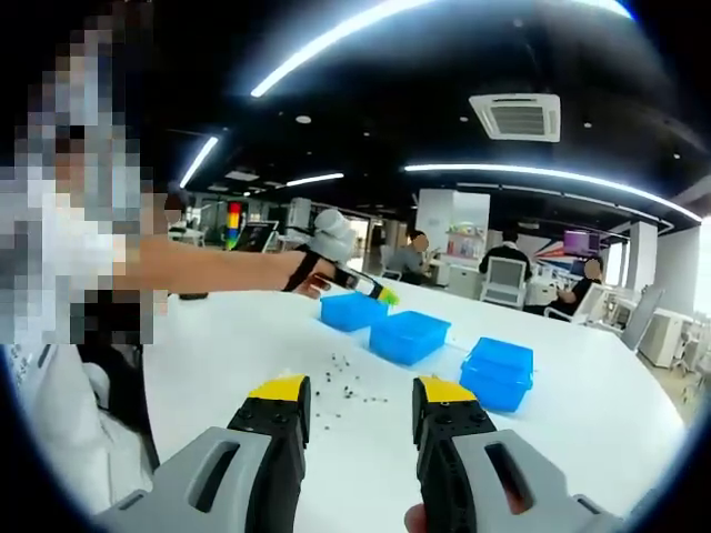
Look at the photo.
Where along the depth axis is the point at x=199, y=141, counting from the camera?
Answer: About 3.08 metres from the camera.
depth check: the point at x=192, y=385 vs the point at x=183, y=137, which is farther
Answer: Farther: the point at x=183, y=137
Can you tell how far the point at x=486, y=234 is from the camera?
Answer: It's about 3.57 metres away.
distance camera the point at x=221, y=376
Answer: Roughly 0.28 metres.
